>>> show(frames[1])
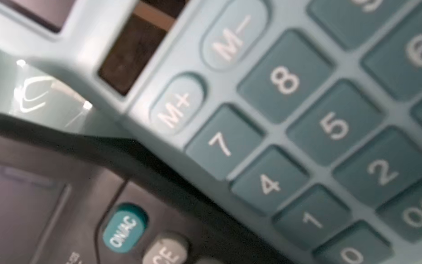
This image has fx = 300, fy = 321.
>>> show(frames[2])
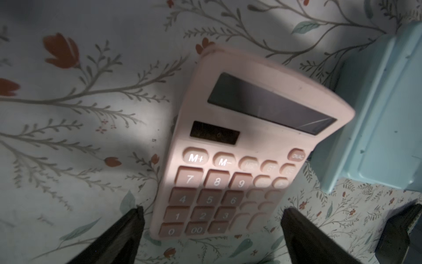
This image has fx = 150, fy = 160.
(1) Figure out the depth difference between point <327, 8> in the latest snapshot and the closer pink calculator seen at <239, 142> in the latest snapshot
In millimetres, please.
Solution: I'd say 21 mm.
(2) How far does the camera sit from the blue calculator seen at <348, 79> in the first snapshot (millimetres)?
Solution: Estimated at 74 mm.
